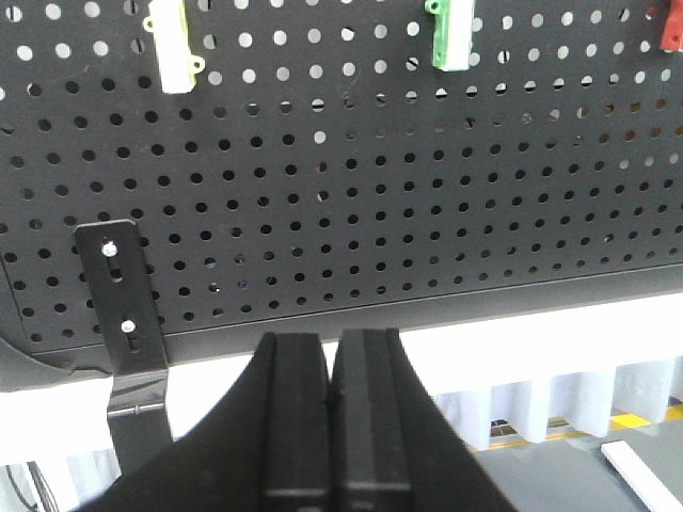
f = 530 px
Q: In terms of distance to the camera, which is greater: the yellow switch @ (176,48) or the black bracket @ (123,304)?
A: The black bracket
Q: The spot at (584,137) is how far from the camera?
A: About 28.7 centimetres
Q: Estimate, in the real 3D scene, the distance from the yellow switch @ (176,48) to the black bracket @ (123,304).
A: About 13.4 centimetres
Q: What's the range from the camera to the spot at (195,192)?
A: About 26.2 centimetres
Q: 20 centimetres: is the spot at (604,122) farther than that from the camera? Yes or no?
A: Yes
